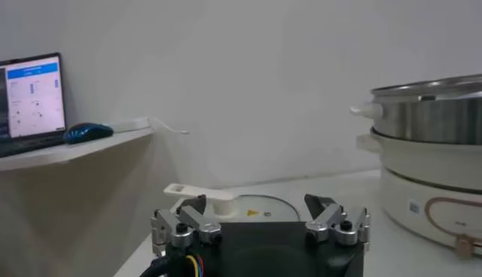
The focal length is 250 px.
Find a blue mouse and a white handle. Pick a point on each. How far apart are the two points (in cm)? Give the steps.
Blue mouse: pixel (86, 132), depth ≈ 49.8 cm
White handle: pixel (221, 198), depth ≈ 48.5 cm
Difference in the image plane ≈ 30.4 cm
Depth difference = 49.8 - 48.5 = 1.3 cm
Total distance = √(difference in the image plane² + depth difference²) = √(30.4² + 1.3²) = 30.4 cm
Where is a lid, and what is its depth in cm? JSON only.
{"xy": [461, 86], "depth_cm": 28.9}
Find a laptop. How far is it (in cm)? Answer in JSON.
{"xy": [32, 109], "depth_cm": 70.0}
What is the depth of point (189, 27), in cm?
66.8
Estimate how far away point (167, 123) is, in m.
0.718
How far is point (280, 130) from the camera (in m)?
0.698
